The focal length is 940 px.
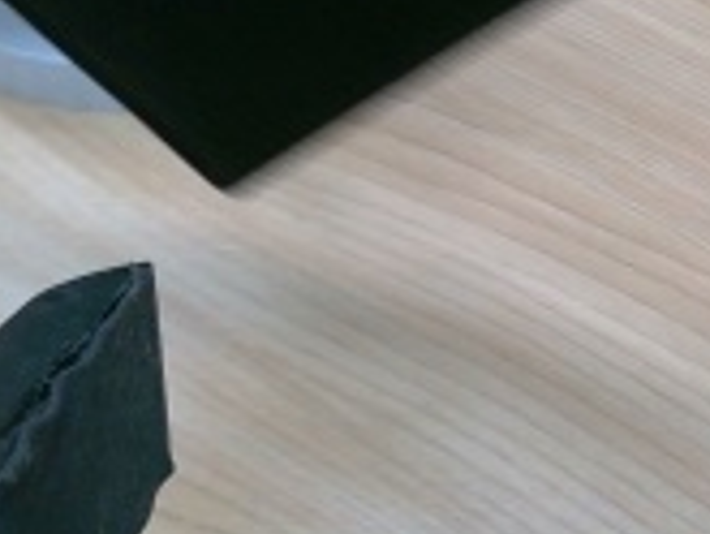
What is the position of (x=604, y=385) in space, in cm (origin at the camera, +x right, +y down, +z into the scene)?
(5.2, 2.5, 19.2)

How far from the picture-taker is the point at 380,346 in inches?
7.85

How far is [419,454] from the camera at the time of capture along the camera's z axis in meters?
0.184

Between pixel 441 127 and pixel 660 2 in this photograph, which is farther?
pixel 660 2

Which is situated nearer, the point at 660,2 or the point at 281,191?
the point at 281,191

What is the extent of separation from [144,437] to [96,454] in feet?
0.037

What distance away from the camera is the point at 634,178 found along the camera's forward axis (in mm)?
228

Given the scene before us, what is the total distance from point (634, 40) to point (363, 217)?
0.102 m

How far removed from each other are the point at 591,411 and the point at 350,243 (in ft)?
0.219

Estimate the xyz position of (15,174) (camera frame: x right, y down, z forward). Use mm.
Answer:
(-81, -22, 233)

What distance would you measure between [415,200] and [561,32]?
79 mm

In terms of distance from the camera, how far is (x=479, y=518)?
0.175m

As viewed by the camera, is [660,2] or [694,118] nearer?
[694,118]

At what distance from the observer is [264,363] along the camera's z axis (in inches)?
7.79

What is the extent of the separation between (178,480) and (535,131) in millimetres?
124

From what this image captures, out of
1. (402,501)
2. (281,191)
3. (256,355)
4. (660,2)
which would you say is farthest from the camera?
(660,2)

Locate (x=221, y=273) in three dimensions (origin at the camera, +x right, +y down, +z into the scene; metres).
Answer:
(-0.029, 0.001, 0.212)

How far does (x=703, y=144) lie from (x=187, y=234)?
5.19 inches

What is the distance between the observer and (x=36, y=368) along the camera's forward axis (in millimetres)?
77

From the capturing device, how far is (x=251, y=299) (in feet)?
0.682

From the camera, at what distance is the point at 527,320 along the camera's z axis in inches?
7.98

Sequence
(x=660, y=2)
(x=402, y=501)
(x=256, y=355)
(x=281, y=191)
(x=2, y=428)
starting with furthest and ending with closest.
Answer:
(x=660, y=2) → (x=281, y=191) → (x=256, y=355) → (x=402, y=501) → (x=2, y=428)

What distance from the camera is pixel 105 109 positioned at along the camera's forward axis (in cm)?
24.5
